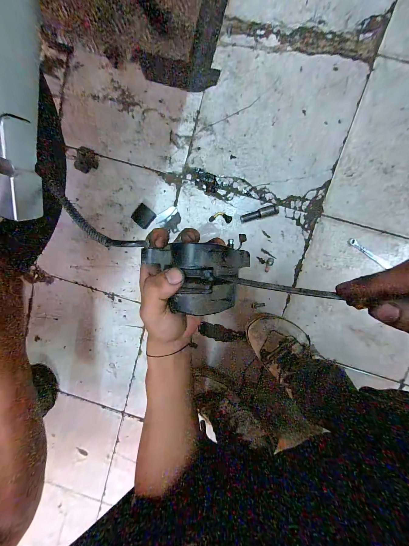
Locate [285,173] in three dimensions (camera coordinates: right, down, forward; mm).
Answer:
(172, -212, 441)

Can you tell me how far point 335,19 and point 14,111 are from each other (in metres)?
0.572

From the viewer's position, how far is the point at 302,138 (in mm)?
429

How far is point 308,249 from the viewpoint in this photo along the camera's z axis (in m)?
0.457

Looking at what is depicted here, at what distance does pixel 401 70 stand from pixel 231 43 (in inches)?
13.10

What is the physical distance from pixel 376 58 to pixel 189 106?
14.51 inches

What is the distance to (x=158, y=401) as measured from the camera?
0.259 m

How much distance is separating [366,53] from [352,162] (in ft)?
0.648

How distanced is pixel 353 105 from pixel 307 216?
22.6 cm

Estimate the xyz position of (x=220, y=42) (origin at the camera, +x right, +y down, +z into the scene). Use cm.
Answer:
(3.3, -46.3, 41.7)

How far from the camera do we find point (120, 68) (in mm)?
436

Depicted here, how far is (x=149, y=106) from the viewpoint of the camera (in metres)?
0.443

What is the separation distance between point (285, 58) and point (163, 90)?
0.821 ft

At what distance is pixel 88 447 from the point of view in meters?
0.587

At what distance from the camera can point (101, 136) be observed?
464mm

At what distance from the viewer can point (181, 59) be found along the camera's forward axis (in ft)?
1.395

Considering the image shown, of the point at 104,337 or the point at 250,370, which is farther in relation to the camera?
the point at 104,337

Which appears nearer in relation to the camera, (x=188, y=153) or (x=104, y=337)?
(x=188, y=153)

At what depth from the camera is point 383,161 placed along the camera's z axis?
16.66 inches

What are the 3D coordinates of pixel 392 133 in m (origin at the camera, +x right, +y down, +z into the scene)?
(0.373, -0.275, 0.411)
